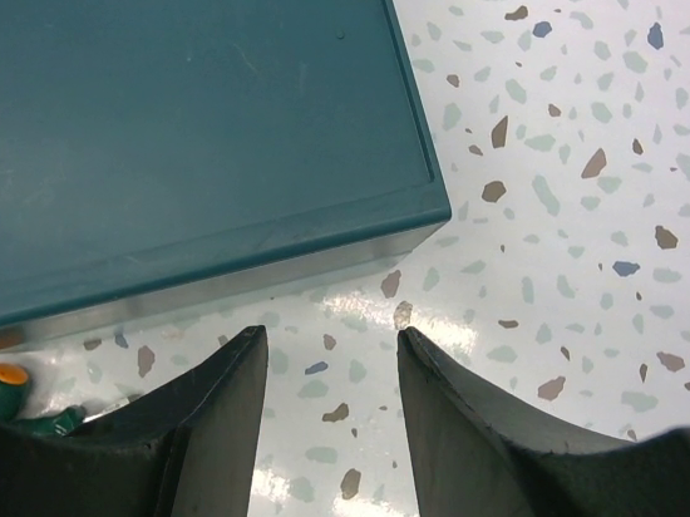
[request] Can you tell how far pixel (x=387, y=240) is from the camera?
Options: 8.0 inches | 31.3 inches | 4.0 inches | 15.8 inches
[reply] 8.0 inches
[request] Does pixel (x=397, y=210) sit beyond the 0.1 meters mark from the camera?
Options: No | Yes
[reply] Yes
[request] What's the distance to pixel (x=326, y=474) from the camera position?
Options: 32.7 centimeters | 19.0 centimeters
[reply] 32.7 centimeters
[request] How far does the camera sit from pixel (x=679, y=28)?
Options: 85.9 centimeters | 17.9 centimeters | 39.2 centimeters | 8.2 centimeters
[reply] 39.2 centimeters
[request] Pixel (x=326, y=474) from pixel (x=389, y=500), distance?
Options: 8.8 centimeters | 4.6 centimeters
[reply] 4.6 centimeters
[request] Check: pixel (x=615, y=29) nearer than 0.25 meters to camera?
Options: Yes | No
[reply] No
